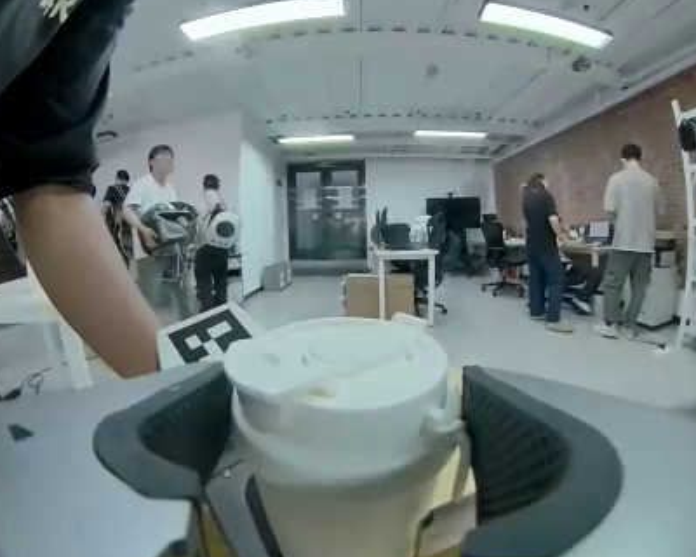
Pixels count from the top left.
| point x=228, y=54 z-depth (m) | 2.04 |
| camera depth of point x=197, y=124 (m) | 3.27 |
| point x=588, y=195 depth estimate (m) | 2.78 |
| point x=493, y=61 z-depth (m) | 2.13 |
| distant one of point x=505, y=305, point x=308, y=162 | point x=308, y=162 |
